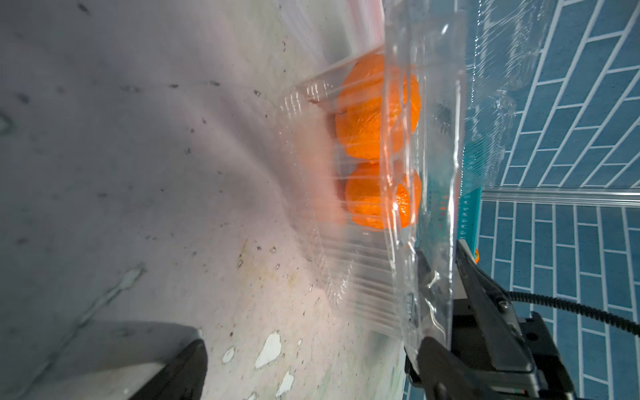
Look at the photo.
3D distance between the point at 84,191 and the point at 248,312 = 8.1 centimetres.
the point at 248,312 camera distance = 11.5 centimetres.
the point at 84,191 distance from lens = 6.2 centimetres.
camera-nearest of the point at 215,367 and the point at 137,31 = The point at 137,31.
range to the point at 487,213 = 71.2 centimetres.
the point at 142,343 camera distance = 7.6 centimetres.
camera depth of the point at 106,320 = 6.8 centimetres.
